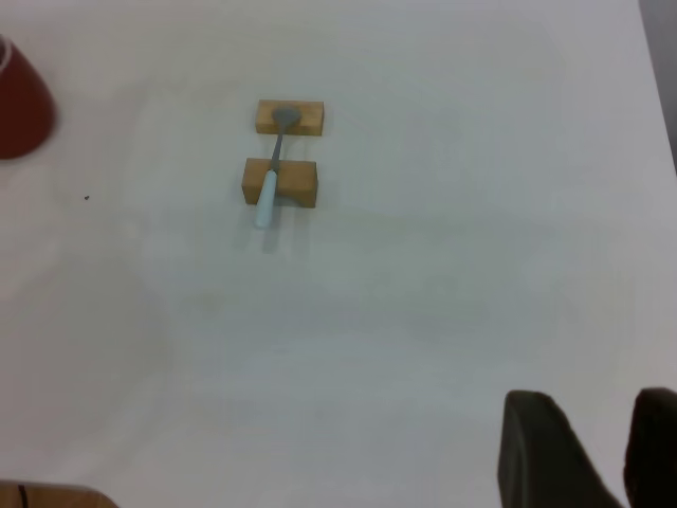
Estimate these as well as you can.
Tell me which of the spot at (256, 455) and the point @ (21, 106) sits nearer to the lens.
The closer one is the spot at (256, 455).
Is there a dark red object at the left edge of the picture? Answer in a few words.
Yes, there is.
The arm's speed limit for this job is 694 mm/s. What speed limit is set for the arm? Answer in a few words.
694 mm/s
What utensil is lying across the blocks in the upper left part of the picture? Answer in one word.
Spoon
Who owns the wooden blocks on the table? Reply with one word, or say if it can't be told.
Unknown
